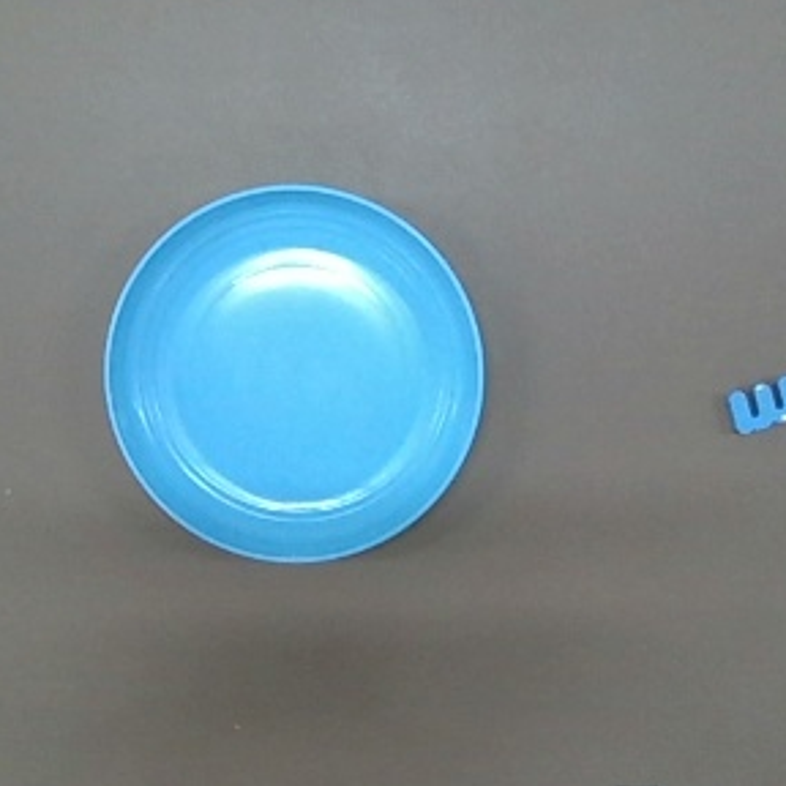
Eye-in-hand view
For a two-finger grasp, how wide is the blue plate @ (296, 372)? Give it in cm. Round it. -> 20 centimetres, roughly.
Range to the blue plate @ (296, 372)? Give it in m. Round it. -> 0.57 metres from the camera.
